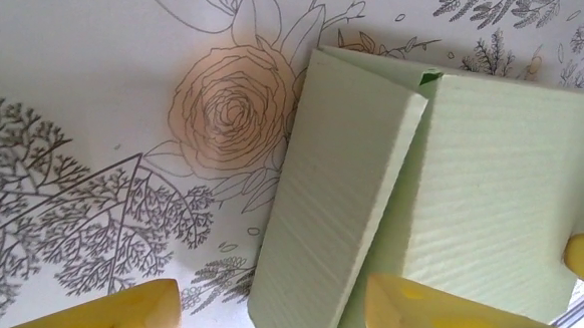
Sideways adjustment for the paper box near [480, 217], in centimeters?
6.2 to the right
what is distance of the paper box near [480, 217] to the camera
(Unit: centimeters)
11.6
